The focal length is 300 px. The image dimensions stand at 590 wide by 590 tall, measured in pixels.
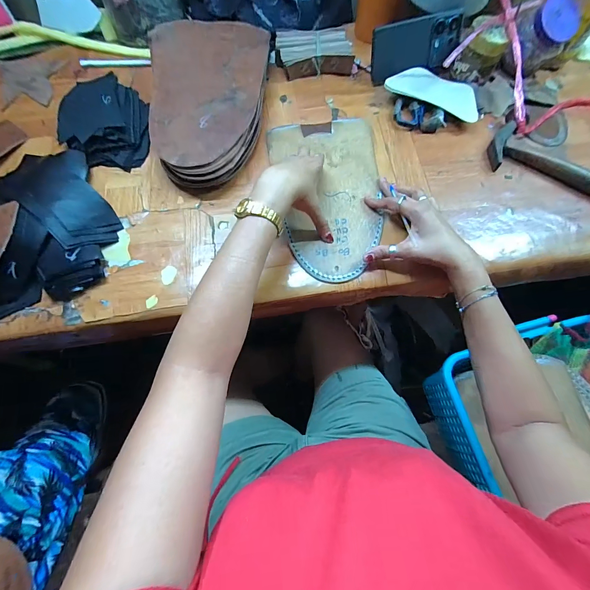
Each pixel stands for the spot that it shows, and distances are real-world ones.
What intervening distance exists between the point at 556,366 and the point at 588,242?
0.647 ft

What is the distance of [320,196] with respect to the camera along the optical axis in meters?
0.47

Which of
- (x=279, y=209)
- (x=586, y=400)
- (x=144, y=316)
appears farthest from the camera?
(x=586, y=400)

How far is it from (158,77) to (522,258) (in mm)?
623

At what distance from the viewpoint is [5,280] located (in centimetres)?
40.1

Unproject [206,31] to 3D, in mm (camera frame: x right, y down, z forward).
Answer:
(-152, -453, 518)

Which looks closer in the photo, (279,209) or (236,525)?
(236,525)

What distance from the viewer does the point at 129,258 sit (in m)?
0.44

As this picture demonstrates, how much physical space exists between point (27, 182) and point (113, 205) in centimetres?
13.2

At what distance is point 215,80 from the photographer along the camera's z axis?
491mm

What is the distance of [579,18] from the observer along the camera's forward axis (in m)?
0.49

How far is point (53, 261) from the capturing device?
16.05 inches

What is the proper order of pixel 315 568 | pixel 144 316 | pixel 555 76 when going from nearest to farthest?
pixel 315 568 → pixel 144 316 → pixel 555 76

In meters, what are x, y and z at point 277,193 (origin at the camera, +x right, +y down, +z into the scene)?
(-0.020, -0.115, 0.341)

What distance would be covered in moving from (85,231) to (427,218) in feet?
1.55

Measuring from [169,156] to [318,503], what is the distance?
458mm

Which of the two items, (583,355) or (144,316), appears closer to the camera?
(144,316)

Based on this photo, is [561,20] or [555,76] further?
[555,76]

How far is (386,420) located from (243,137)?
0.51 metres

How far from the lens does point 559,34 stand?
48.9 centimetres

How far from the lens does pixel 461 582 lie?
7.08 inches

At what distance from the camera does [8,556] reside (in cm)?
50.1

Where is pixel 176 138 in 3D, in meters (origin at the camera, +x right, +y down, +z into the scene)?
(-0.177, -0.232, 0.448)
